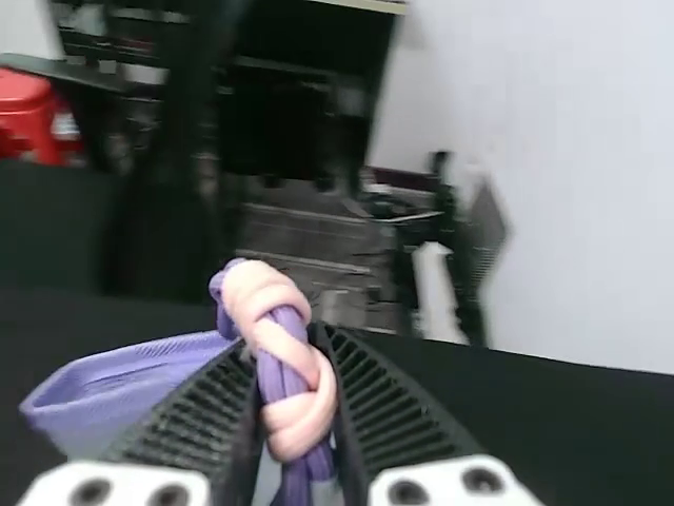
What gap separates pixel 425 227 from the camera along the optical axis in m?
1.689

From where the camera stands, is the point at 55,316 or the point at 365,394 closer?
the point at 365,394

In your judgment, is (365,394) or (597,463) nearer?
(365,394)

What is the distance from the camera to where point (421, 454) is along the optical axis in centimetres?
8.5

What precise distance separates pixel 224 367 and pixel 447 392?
0.352 meters

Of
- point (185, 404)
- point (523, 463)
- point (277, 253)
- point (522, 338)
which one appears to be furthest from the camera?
point (277, 253)

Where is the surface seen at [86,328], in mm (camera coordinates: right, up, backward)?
(-211, -70, -415)

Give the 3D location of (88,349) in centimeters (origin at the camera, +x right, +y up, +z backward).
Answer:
(-20.2, -8.5, -39.9)

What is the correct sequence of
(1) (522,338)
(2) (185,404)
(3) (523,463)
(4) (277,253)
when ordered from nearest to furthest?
(2) (185,404), (3) (523,463), (1) (522,338), (4) (277,253)

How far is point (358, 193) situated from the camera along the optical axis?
1932 mm

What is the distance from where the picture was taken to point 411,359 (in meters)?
0.438

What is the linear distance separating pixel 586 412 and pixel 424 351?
148 millimetres

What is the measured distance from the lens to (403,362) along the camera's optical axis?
436 millimetres

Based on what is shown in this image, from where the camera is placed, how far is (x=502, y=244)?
123.0 cm

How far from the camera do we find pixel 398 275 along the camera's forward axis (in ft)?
5.147

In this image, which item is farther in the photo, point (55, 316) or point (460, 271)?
point (460, 271)

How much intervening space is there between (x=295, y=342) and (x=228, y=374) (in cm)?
1.6

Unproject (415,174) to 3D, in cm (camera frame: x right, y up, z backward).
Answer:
(34.1, 29.6, -192.0)

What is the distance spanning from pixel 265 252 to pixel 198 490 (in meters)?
1.608

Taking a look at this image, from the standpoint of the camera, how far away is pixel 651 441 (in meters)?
0.412

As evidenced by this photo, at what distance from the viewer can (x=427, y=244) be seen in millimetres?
1589

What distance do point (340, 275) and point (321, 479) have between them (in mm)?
1521

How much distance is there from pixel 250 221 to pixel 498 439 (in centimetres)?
146.0
